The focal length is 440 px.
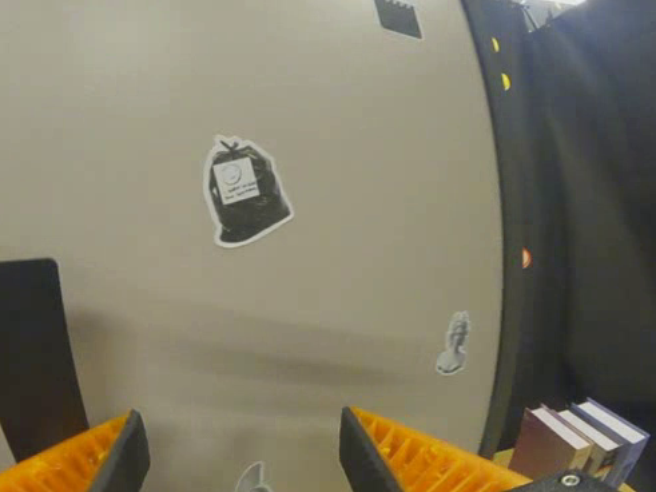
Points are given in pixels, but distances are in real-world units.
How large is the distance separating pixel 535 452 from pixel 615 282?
58.9cm

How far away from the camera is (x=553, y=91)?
105.6 centimetres

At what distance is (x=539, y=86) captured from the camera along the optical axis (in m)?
1.098

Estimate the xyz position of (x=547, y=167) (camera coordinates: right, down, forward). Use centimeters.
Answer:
(60.0, -22.9, 106.0)

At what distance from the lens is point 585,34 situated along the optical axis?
0.915 meters

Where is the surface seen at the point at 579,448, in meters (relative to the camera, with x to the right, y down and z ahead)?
(0.327, 0.283, 0.419)

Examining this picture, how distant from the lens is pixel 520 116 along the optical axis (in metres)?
1.081

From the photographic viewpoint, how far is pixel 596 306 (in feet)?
3.059

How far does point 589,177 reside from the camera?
3.180ft

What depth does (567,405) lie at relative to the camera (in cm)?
96.4

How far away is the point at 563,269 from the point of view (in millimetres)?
1032

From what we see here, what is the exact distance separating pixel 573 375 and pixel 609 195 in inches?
20.16

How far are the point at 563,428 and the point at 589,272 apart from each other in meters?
0.622

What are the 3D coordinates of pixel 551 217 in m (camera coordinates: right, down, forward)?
(0.591, -0.079, 1.043)

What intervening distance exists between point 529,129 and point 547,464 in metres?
0.950

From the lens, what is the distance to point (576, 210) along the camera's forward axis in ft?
3.286
